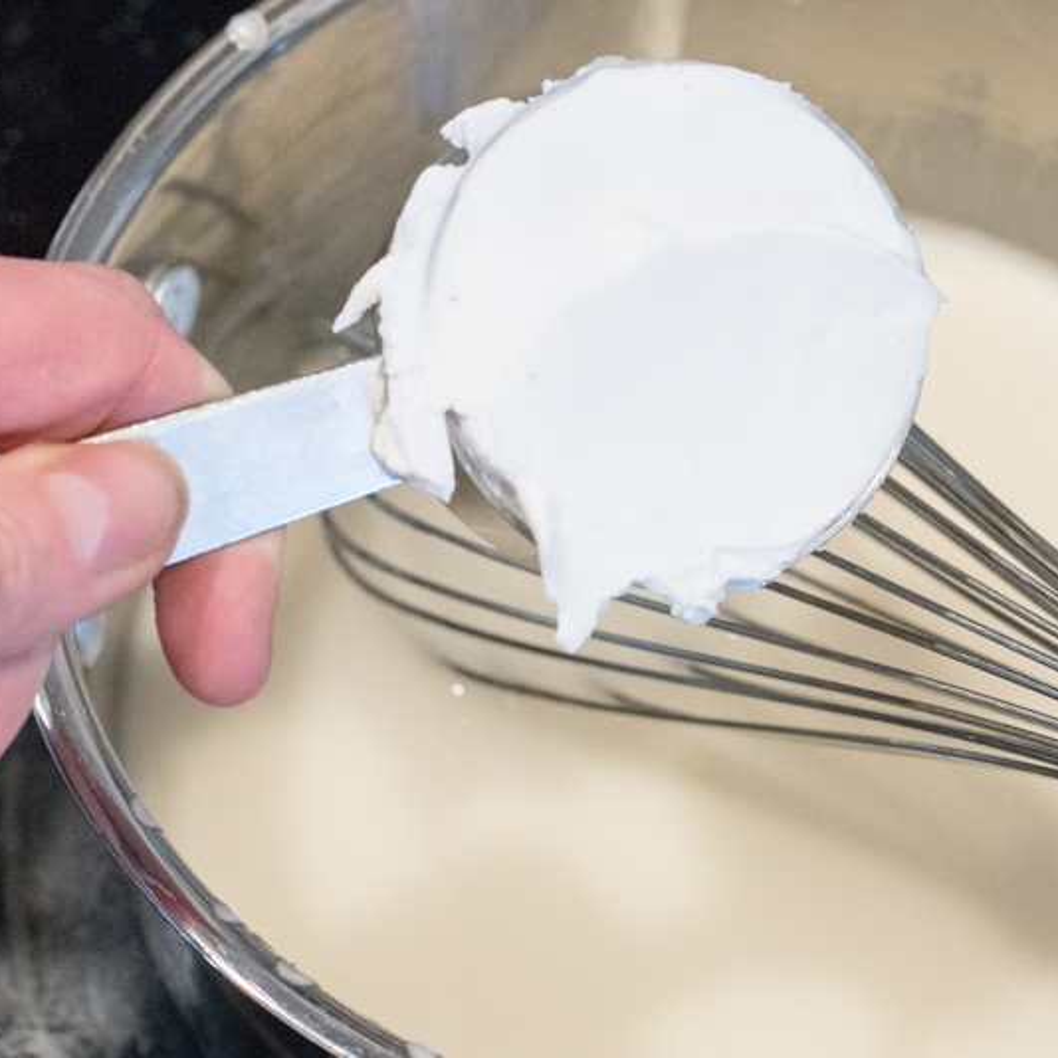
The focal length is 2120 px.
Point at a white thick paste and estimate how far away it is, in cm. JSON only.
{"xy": [652, 327], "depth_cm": 24.8}
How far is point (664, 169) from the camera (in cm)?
25.5
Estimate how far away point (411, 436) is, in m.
0.245
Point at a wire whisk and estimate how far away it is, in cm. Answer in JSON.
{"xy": [843, 636], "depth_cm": 35.6}
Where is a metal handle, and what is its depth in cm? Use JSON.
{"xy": [272, 456], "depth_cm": 25.0}
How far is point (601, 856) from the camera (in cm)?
33.4
